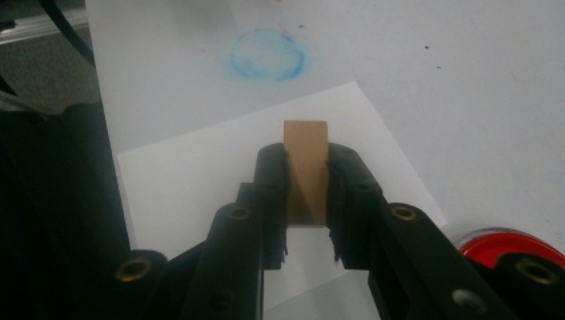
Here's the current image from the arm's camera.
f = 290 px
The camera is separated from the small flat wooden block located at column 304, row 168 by 10 centimetres.
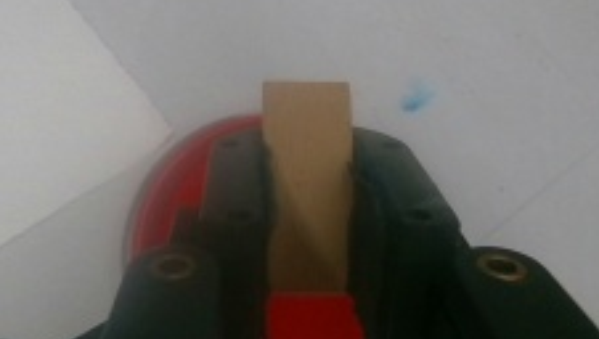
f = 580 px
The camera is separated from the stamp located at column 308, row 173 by 10 centimetres.
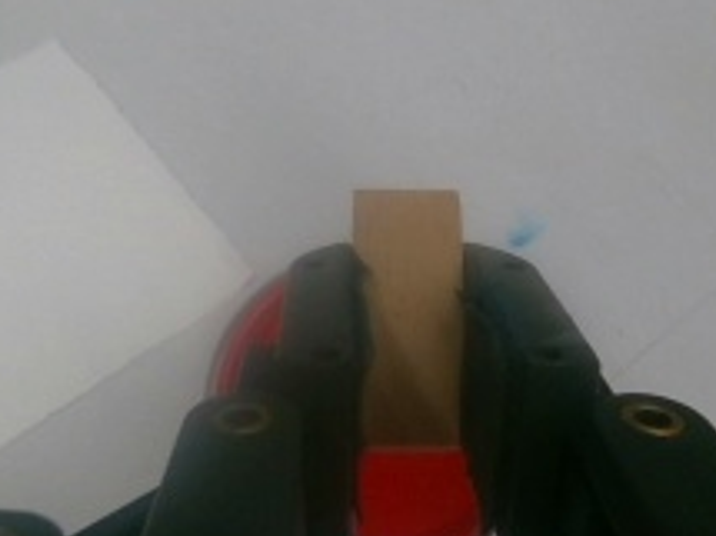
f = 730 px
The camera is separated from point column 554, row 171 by 22 centimetres.
